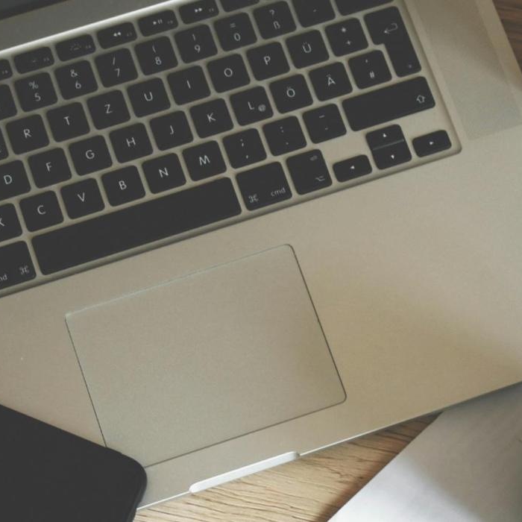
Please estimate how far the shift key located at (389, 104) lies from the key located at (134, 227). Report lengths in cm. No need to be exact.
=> 12
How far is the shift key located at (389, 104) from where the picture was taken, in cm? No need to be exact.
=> 53
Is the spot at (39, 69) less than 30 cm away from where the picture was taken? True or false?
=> False
